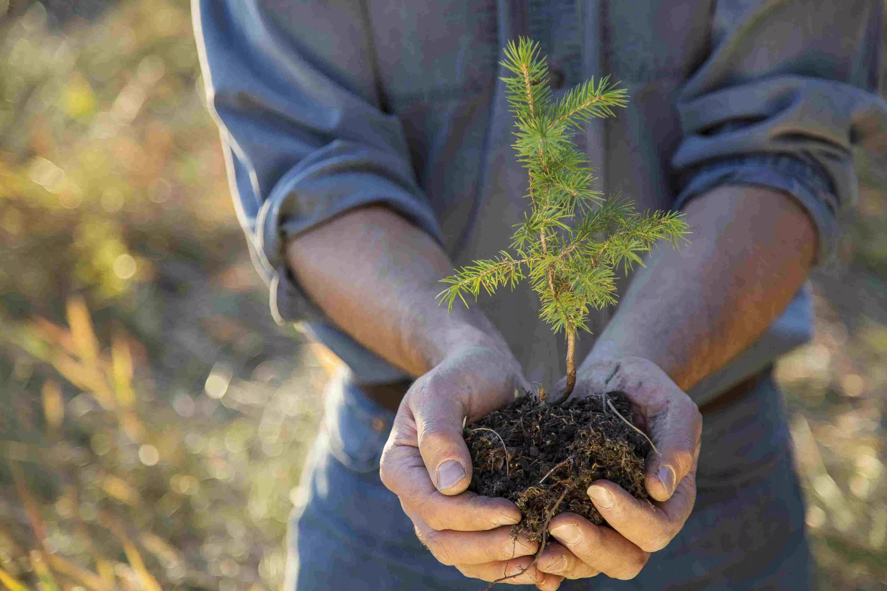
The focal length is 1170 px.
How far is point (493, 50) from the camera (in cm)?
91.2
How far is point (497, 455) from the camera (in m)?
0.756
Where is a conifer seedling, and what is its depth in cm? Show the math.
Location: (567, 291)
Edge pixels: (536, 47), (540, 553)
Span in pixels = √((540 - 536)² + (553 - 47)²) = 506 px
True span ≈ 33.2 cm
Depth = focal length × true span / span in pixels = 1170 × 33.2 / 506 = 76.8 cm
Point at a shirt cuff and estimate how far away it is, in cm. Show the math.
Location: (325, 202)
Edge pixels: (264, 268), (394, 156)
Span in pixels = √((394 - 264)² + (268 - 156)²) = 172 px
True span ≈ 12.9 cm
Depth = focal length × true span / span in pixels = 1170 × 12.9 / 172 = 87.8 cm
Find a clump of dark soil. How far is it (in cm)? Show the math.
Location: (556, 456)
Edge pixels: (474, 467), (648, 445)
Span in pixels = √((648 - 474)² + (467 - 445)²) = 175 px
True span ≈ 11.2 cm
Depth = focal length × true span / span in pixels = 1170 × 11.2 / 175 = 74.9 cm
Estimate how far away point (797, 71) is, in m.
0.915
